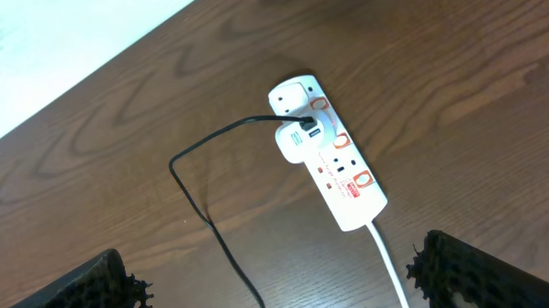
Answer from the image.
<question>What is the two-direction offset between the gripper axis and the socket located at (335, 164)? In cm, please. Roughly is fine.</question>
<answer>Right 9 centimetres and down 9 centimetres</answer>
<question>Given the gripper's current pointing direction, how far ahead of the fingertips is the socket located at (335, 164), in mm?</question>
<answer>261 millimetres</answer>
